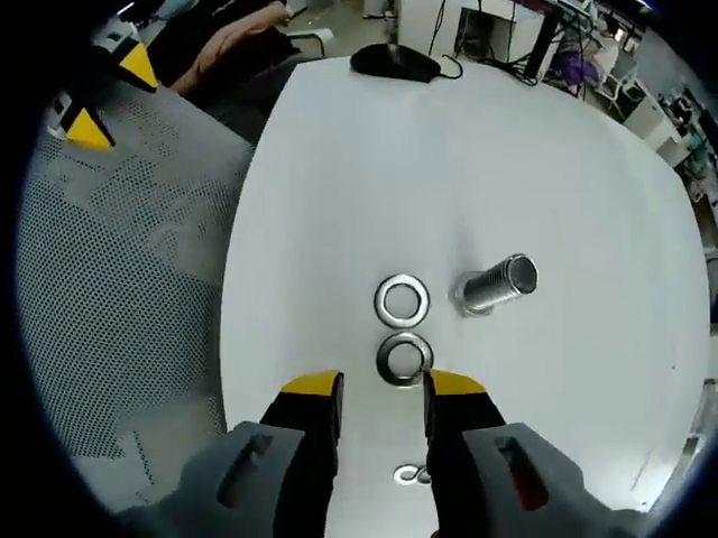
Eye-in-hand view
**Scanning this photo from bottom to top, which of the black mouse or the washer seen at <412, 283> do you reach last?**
the black mouse

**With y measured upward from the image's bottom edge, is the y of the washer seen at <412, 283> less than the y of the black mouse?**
yes

